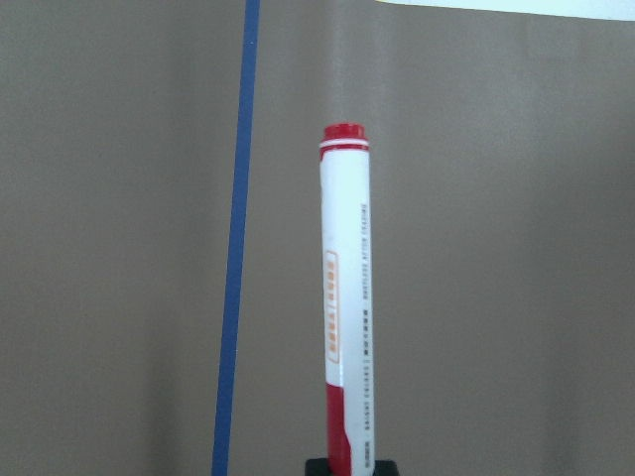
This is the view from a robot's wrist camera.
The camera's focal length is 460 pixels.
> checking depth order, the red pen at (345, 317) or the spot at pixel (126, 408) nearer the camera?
The red pen at (345, 317)
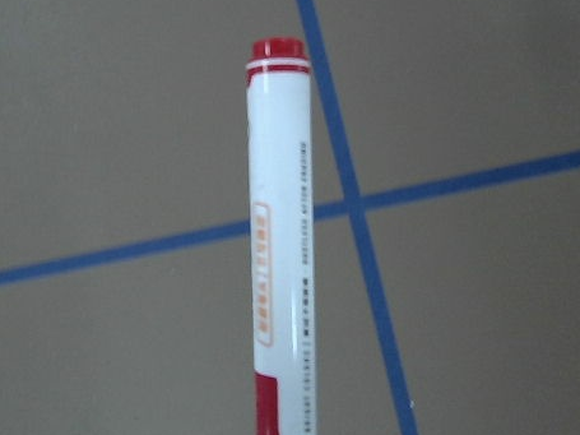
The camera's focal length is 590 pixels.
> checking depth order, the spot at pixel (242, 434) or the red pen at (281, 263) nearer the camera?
The red pen at (281, 263)
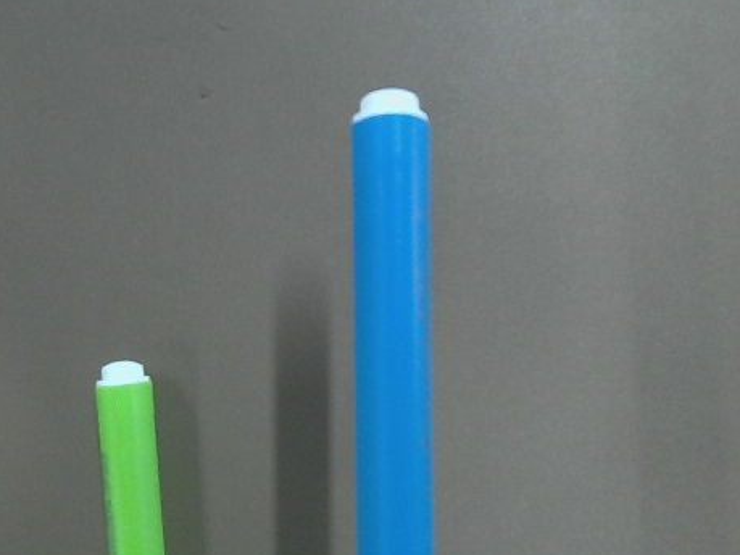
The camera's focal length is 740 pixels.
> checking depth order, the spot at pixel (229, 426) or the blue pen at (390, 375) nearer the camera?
The blue pen at (390, 375)
